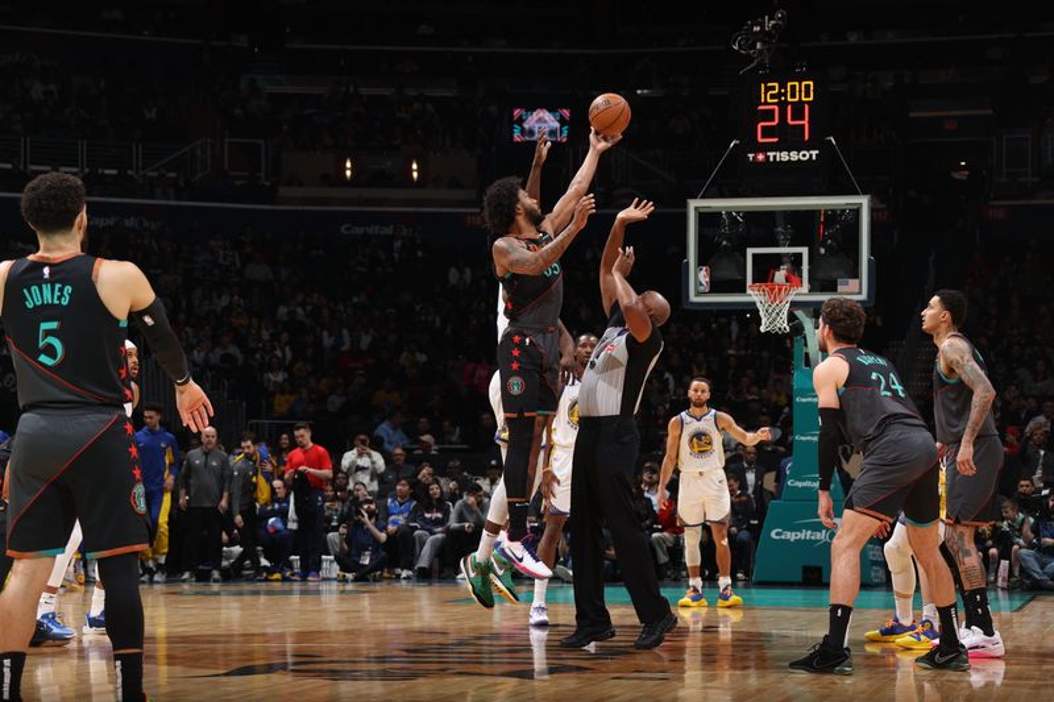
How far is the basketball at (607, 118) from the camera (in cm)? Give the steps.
Edge pixels: (609, 92), (609, 138)
Actual span ≈ 29.3 cm
Span in pixels = 138 − 92 = 46 px
Focal length ≈ 1350 px
Distance = focal length × actual span ÷ span in pixels = 1350 × 29.3 ÷ 46 = 859.9 cm
